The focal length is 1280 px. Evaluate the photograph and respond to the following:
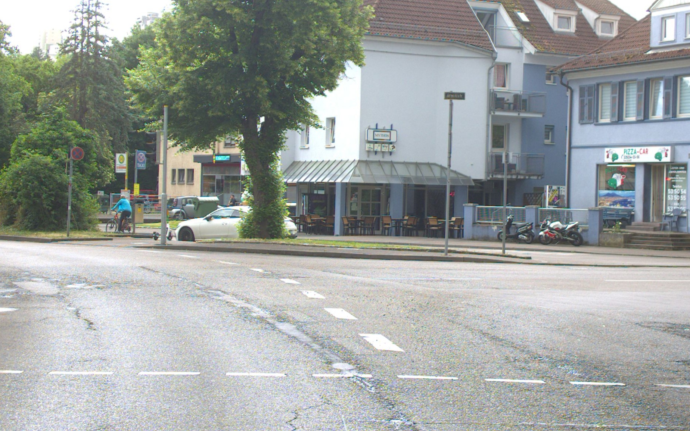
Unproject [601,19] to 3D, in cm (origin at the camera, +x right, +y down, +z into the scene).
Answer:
(1272, -968, 6345)

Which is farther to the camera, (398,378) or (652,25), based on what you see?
(652,25)

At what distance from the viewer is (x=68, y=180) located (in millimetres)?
43645

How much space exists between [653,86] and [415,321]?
1475 inches

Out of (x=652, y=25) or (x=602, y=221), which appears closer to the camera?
(x=602, y=221)

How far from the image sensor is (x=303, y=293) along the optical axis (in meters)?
19.2

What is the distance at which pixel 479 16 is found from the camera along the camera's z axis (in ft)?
198

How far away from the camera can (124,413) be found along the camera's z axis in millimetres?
8660

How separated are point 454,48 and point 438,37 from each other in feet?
3.66

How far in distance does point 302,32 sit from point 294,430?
29523 mm

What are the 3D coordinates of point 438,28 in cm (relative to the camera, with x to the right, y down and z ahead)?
(425, -843, 5804)

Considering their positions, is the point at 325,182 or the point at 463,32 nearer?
the point at 463,32

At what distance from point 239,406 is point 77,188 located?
35707 millimetres

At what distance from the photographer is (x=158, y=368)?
10.9 meters

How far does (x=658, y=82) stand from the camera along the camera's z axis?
50390mm

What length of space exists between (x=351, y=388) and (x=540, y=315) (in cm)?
763

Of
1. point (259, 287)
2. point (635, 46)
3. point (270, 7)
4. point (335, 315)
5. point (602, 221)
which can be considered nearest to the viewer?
point (335, 315)

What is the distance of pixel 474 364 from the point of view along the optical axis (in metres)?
11.7

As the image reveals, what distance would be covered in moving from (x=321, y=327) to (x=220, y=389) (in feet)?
15.7

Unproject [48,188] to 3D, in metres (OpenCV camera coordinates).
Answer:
(-9.94, -0.89, 42.89)

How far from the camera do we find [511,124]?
60.4 m

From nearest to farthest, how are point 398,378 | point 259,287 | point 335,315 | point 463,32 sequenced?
1. point 398,378
2. point 335,315
3. point 259,287
4. point 463,32

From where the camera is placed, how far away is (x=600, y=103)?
53628mm
